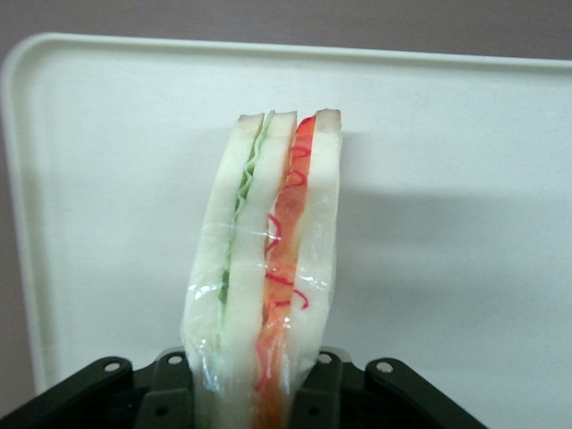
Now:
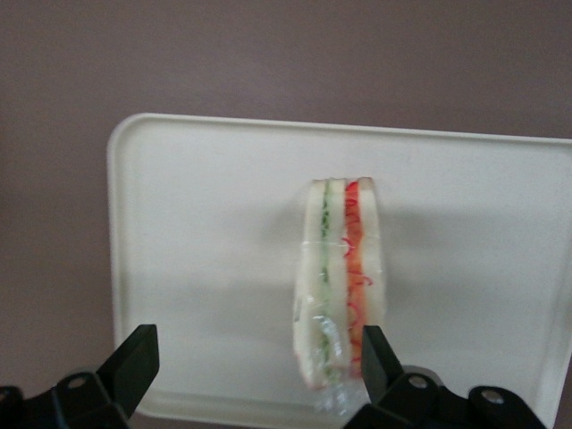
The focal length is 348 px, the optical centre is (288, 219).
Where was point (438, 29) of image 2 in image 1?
out of view
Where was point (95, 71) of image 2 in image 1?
out of view
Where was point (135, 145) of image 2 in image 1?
[40, 82]
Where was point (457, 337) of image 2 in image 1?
[486, 347]
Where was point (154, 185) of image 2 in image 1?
[71, 140]
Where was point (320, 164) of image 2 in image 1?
[301, 109]
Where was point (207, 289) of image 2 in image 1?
[151, 283]
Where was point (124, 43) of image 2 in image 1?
out of view
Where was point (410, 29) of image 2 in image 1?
out of view
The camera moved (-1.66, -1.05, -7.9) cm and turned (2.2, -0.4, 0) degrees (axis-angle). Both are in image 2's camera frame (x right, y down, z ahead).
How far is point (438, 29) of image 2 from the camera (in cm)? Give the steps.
Same point in image 1: out of view, so can't triangulate
Estimated depth ≈ 25.0 cm
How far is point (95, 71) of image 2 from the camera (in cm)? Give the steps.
Same point in image 1: out of view, so can't triangulate
Estimated depth ≈ 27.4 cm
